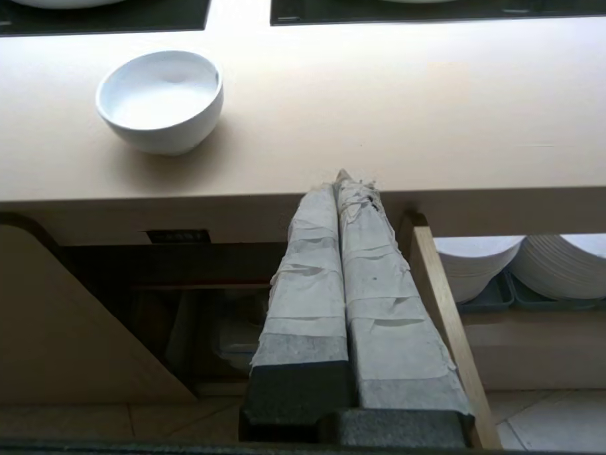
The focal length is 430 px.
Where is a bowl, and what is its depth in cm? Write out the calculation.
Pixel: (159, 95)
Edges: (96, 102), (222, 102)
Apparent span = 222 − 96 = 126 px
Real span ≈ 11.3 cm
Depth = focal length × real span ÷ apparent span = 430 × 11.3 ÷ 126 = 38.6 cm
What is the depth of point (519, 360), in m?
0.92
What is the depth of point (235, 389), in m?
1.09
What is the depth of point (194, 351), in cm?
106.3
